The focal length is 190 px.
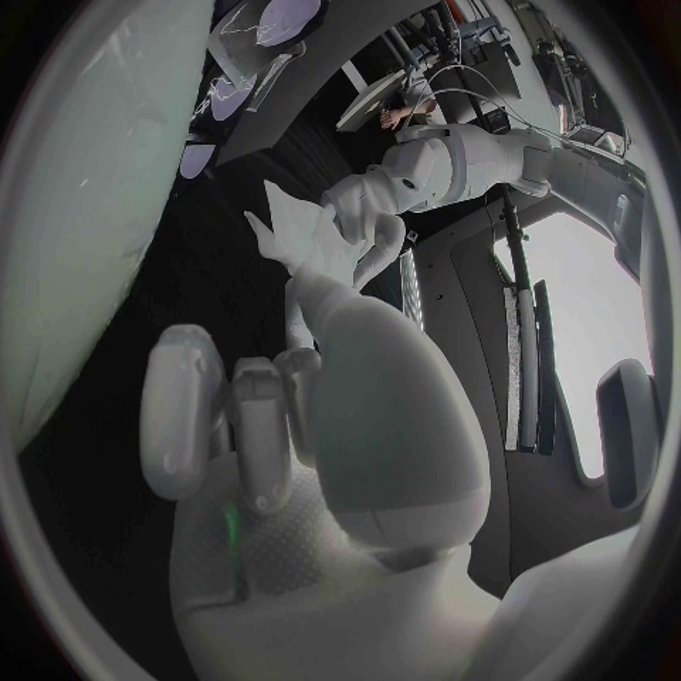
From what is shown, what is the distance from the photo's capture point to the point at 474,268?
1638mm

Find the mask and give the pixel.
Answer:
(300,236)

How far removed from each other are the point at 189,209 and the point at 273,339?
19.24 inches

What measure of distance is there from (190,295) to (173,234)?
0.175 meters

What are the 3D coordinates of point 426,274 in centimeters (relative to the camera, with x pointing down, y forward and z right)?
(-64.6, 215.4, 112.3)

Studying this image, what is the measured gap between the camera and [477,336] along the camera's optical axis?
1.327 meters

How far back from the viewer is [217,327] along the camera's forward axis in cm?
51.7

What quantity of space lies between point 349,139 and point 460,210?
1.703m

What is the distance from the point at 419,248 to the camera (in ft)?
8.226

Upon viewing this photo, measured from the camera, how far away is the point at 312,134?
1.511 meters

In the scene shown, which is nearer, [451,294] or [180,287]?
[180,287]

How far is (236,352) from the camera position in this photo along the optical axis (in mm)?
550

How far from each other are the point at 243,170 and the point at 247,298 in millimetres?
546

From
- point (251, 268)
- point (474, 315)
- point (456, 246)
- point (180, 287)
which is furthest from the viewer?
point (456, 246)

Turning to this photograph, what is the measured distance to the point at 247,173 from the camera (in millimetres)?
728

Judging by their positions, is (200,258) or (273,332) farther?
(273,332)

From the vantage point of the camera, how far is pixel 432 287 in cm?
198.1

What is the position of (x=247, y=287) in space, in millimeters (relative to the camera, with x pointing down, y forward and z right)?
(-151, 633, -316)
